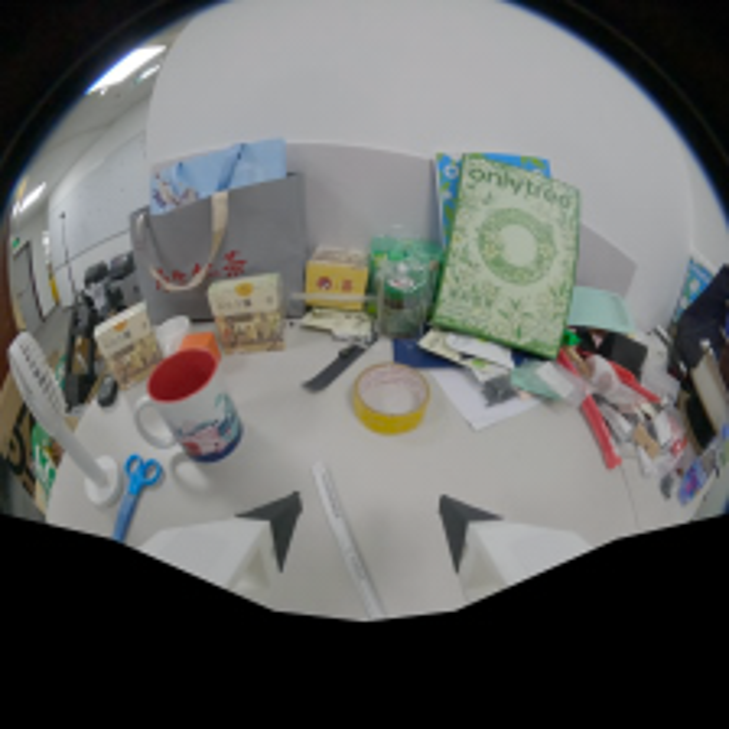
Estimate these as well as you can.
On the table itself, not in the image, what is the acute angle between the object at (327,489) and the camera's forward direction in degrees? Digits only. 22
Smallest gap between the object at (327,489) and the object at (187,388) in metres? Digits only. 0.085
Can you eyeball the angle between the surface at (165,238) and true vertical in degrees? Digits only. 8
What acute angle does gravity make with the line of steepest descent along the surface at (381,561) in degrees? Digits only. 90
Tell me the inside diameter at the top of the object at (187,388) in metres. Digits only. 0.075
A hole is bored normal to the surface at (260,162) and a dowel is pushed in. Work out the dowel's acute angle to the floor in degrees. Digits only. 2
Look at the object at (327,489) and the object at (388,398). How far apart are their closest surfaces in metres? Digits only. 0.064
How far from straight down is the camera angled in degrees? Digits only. 51
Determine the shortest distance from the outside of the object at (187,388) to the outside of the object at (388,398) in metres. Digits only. 0.123
